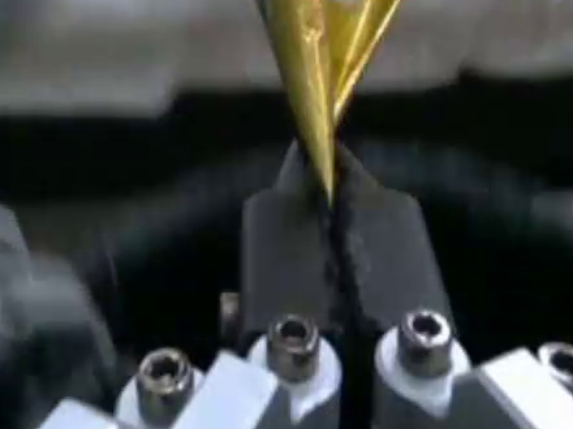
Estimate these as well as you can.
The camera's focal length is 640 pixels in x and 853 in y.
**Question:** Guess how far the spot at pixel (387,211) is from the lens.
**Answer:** 12.0 centimetres

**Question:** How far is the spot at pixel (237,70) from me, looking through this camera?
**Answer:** 54.0 centimetres

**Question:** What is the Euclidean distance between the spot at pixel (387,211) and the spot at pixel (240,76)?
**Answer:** 43.9 centimetres

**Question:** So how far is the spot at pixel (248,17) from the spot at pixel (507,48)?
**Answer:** 30.1 centimetres

